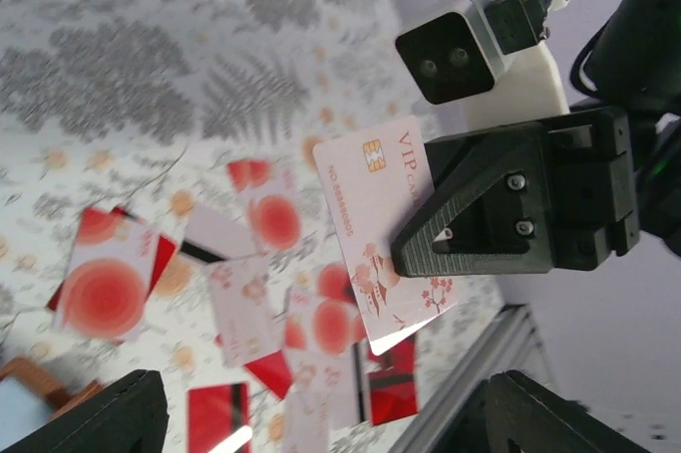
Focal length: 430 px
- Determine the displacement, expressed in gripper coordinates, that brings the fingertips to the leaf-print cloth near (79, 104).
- It's 17.7cm to the left, 2.9cm up and 24.3cm forward.
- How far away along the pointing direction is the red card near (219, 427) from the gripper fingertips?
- 16.3cm forward.
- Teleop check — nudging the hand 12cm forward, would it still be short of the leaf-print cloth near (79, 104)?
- yes
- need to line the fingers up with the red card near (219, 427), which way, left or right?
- Easy: left.
